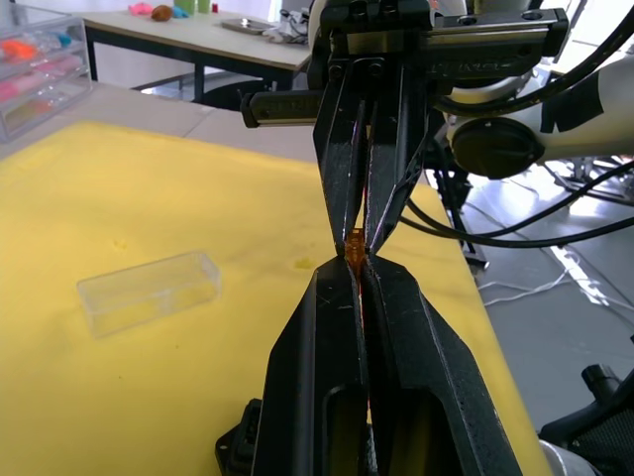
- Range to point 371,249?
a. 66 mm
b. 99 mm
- b
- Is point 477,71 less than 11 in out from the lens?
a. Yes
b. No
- a
